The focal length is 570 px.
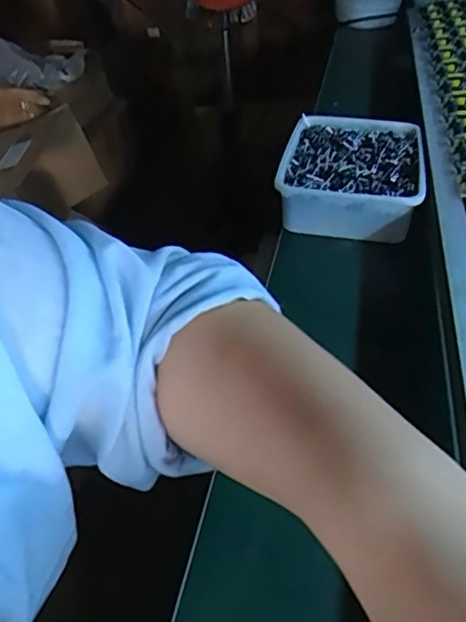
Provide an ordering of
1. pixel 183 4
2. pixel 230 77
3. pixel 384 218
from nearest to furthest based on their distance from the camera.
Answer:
pixel 384 218, pixel 230 77, pixel 183 4

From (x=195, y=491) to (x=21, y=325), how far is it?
0.23m

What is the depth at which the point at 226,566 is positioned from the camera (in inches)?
11.74

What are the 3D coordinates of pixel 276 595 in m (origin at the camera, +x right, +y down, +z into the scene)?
(0.022, 0.142, 0.282)

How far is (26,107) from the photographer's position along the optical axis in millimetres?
1575

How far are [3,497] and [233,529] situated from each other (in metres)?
0.12

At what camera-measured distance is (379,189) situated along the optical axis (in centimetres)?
54.5

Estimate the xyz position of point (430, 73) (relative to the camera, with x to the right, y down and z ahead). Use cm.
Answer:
(28.3, -34.0, 80.9)

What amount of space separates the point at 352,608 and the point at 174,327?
15.5cm

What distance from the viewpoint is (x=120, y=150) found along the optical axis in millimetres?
1764

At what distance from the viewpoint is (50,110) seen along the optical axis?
5.112 ft

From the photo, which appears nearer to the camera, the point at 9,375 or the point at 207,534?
the point at 9,375

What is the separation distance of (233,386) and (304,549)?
11.1 cm

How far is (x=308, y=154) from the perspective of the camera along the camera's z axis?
601 millimetres

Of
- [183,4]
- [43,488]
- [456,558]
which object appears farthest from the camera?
[183,4]

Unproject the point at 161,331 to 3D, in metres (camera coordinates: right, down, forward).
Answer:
(-0.031, 0.009, 0.249)

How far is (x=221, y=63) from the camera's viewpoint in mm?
1513

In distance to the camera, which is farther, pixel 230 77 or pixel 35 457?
pixel 230 77

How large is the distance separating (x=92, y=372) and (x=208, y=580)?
5.49 inches

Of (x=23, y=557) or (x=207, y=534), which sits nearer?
(x=23, y=557)

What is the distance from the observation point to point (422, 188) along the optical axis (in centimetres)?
53.3

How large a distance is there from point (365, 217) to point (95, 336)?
0.36m

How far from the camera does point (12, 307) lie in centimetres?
21.8
